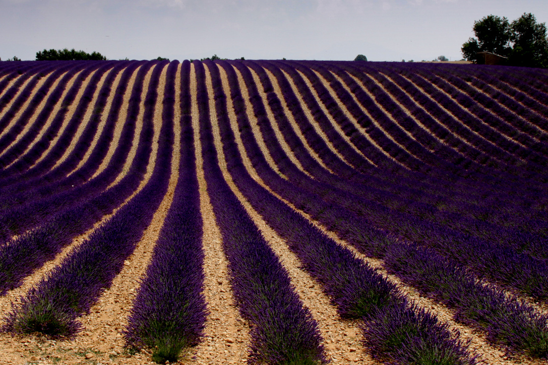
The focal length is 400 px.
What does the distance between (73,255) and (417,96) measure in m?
24.4

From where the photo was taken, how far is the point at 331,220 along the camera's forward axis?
381 inches

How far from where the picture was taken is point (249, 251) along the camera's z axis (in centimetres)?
646

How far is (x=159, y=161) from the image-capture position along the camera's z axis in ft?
65.5

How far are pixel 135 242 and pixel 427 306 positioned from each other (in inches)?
202

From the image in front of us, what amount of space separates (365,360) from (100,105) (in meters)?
25.8

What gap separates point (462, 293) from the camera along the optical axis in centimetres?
514

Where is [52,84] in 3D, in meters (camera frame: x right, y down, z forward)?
(-15.99, -7.05, 27.14)

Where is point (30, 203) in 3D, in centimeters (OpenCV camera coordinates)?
(-620, 54, 973)

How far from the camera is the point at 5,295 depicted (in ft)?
15.6

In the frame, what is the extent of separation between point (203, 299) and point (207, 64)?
112 ft

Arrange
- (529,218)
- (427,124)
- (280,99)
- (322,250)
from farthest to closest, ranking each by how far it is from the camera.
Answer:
(280,99) > (427,124) > (529,218) > (322,250)

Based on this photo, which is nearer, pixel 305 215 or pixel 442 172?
pixel 305 215

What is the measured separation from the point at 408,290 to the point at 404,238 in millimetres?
2583

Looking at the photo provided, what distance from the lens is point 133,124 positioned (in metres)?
24.2

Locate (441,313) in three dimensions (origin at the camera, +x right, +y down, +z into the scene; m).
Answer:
(1.88, 1.47, 5.00)

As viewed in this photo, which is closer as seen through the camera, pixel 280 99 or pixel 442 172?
pixel 442 172

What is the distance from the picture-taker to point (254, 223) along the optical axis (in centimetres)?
941

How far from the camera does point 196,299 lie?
466cm

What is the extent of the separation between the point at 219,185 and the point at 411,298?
1084 cm

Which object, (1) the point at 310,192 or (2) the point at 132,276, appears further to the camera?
(1) the point at 310,192

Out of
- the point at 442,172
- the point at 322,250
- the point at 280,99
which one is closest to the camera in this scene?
the point at 322,250

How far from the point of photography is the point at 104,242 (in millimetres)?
6575
